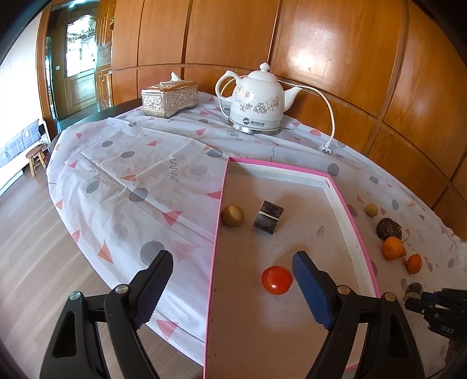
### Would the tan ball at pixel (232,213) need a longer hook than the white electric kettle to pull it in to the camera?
no

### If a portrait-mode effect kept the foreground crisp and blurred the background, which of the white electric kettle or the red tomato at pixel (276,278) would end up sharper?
the red tomato

